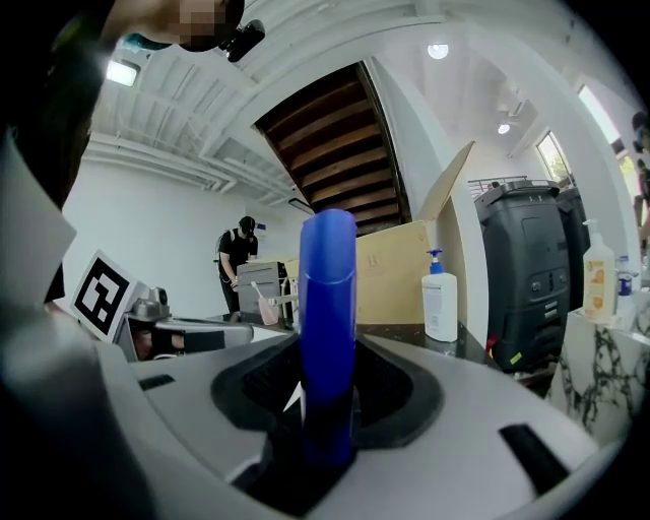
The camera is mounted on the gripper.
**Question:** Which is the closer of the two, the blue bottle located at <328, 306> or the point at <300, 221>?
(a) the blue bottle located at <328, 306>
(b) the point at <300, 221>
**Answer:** (a) the blue bottle located at <328, 306>

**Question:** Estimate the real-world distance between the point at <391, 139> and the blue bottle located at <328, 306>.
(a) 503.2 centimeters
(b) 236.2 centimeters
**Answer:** (b) 236.2 centimeters

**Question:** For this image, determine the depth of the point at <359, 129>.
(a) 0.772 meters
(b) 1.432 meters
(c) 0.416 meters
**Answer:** (b) 1.432 meters

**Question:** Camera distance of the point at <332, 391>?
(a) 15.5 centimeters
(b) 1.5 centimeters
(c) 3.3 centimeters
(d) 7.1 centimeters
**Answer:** (d) 7.1 centimeters

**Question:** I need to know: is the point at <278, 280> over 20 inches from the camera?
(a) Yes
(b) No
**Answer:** (a) Yes

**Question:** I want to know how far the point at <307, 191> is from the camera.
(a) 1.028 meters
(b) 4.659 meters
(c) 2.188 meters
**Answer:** (c) 2.188 meters

